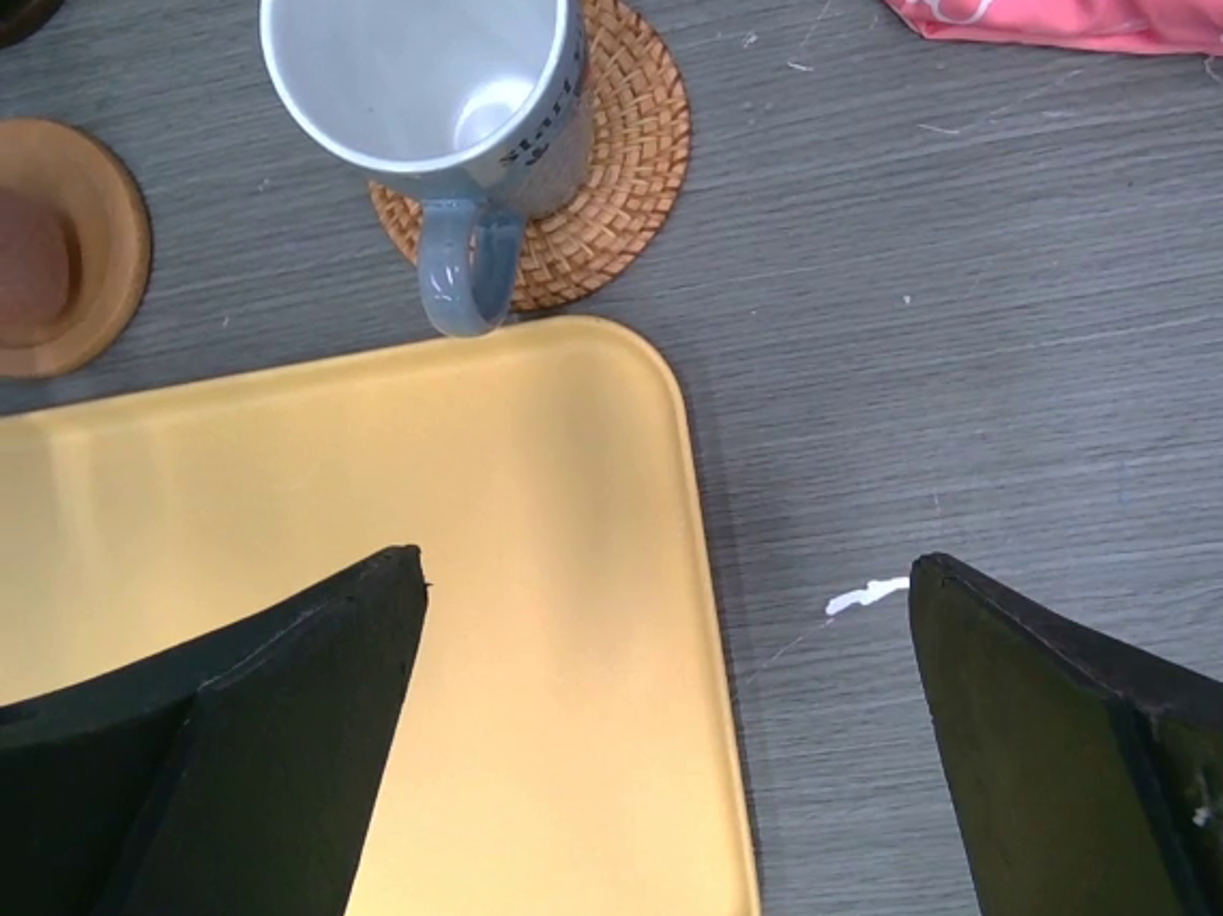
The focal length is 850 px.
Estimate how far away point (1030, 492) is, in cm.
25.7
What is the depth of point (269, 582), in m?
0.284
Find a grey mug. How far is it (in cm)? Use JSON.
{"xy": [432, 54], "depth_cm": 23.8}
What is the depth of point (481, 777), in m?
0.278
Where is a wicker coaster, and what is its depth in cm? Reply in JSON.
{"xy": [625, 183], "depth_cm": 26.5}
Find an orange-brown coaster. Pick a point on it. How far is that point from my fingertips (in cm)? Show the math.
Where the fingertips would meet: pixel (662, 569), depth ≈ 14.9 cm
Orange-brown coaster: pixel (116, 245), depth ≈ 28.3 cm
Forward = object depth - fingertip depth = 28.3 - 14.9 = 13.4 cm
Right of the fingertips ≈ -18.7 cm
Down from the fingertips ≈ -9.4 cm
Total distance = √(forward² + right² + down²) = √(13.4² + (-18.7)² + (-9.4)²) = 24.9 cm
